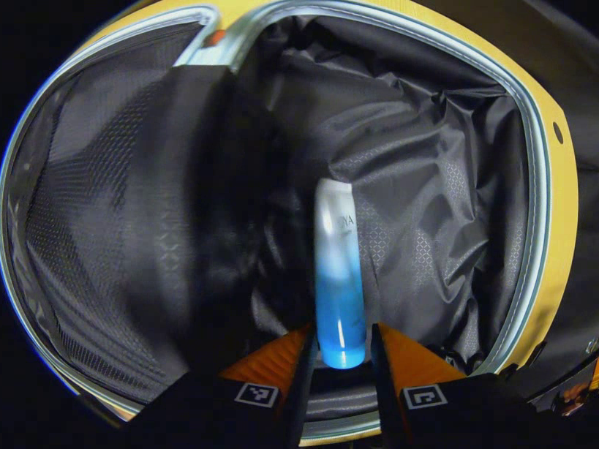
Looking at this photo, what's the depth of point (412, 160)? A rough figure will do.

The camera is 155 millimeters from point (412, 160).

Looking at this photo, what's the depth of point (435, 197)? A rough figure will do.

The camera is 159 millimeters from point (435, 197).

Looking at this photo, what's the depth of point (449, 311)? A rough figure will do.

The camera is 164 millimeters from point (449, 311).

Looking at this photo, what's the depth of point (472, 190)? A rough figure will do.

The camera is 160 millimeters from point (472, 190).

